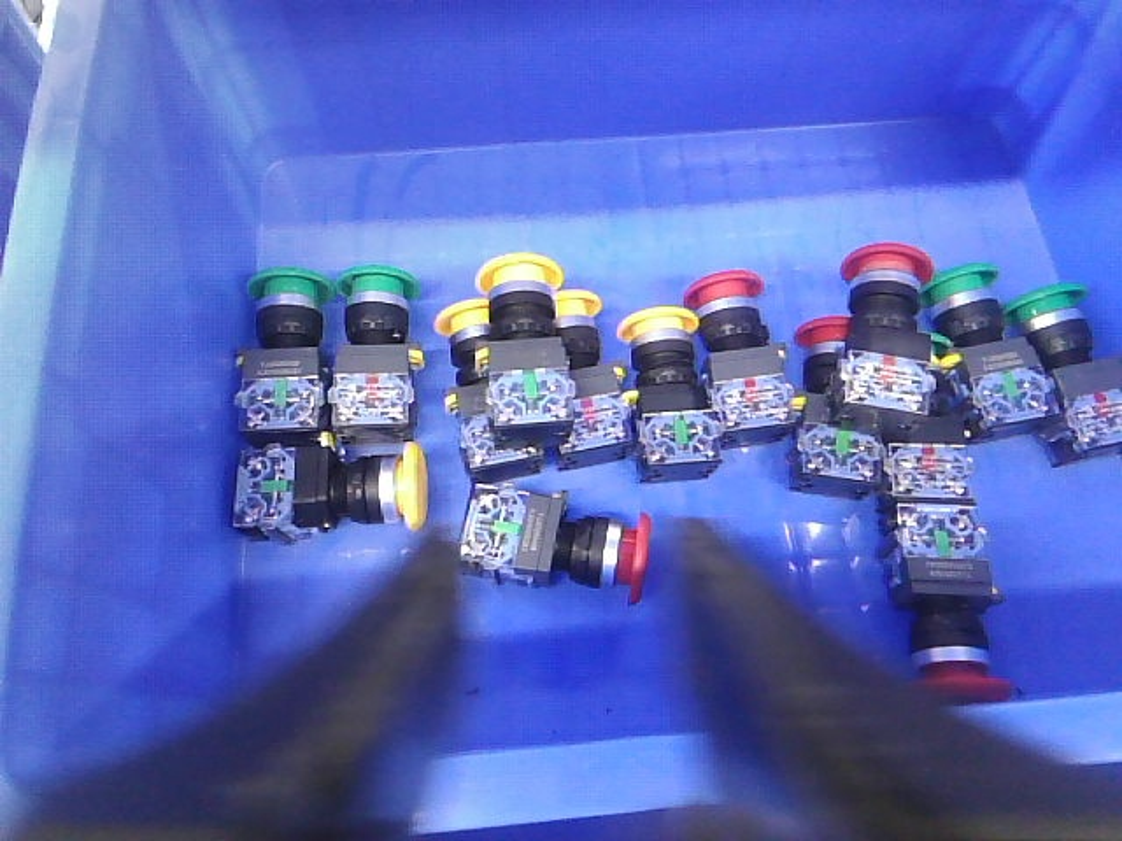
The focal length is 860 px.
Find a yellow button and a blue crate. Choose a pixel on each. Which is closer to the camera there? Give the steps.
Yellow button: pixel (523, 263), depth: about 36.8 cm
Blue crate: pixel (660, 144), depth: about 46.0 cm
Compare the depths: 36.8 < 46.0
Closer to the camera: yellow button
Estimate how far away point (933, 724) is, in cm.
7.1
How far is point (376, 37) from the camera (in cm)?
38.2
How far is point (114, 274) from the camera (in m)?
0.279
